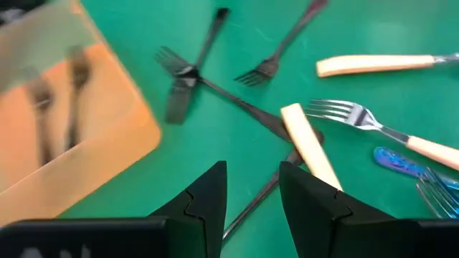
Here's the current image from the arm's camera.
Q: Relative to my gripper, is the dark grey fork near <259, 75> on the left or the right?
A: Right.
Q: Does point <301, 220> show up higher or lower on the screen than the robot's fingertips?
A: Lower.
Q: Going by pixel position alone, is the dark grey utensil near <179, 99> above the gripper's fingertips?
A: Yes.
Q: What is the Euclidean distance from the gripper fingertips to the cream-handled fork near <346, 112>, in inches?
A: 5.6 in.
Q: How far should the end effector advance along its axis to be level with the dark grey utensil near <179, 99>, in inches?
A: 6.5 in.
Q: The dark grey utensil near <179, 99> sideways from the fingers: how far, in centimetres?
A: Left: 7.0 cm.
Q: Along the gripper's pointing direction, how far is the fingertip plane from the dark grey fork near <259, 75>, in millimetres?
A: 178 mm.
